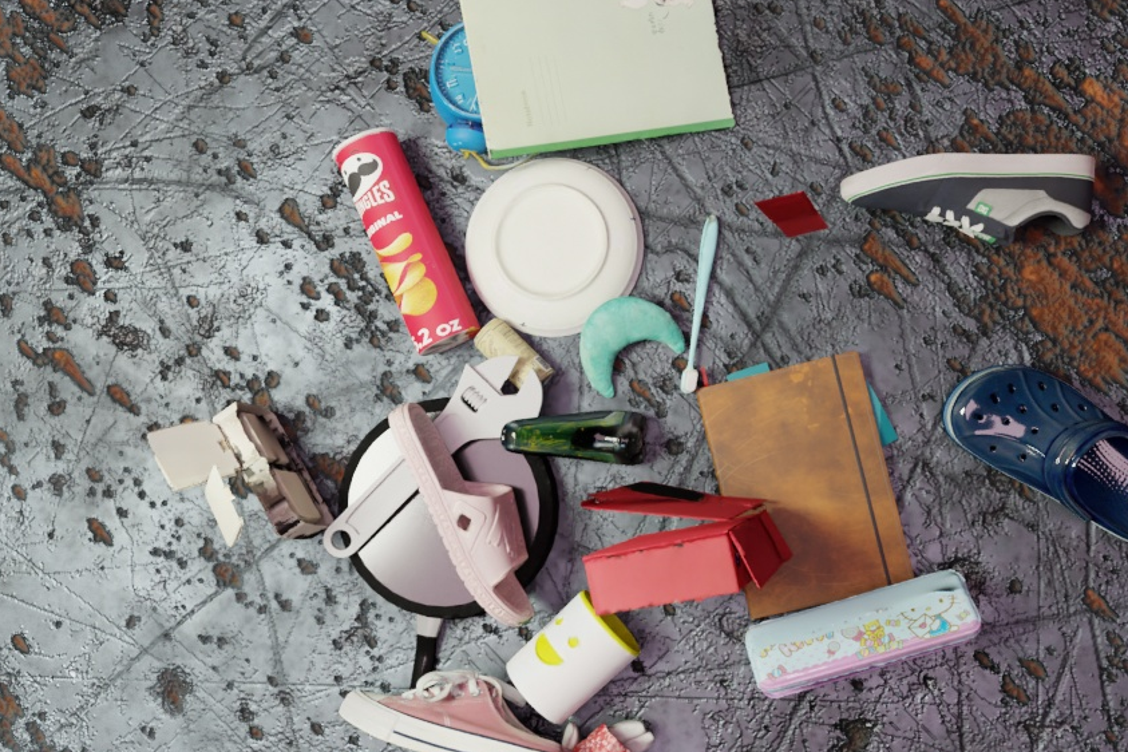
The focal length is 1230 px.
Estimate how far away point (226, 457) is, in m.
1.143
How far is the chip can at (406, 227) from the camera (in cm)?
122.8
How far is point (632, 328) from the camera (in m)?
1.204
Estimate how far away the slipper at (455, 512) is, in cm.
115.6
